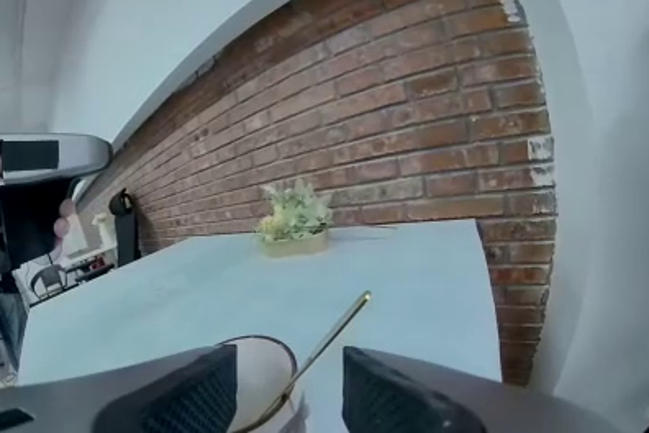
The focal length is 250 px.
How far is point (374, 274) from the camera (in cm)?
40.9
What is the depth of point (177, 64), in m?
0.731
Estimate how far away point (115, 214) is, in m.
1.574
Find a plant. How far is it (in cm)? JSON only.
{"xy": [300, 215], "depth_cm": 58.2}
